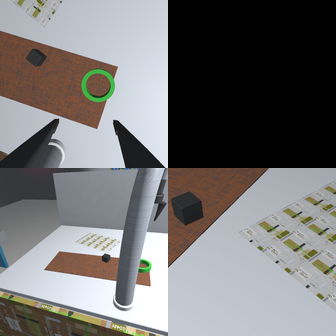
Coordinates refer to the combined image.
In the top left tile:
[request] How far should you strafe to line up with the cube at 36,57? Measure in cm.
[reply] left: 16 centimetres
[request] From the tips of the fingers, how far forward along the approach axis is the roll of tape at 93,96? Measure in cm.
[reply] approximately 25 centimetres
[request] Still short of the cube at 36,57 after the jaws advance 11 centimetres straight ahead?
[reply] yes
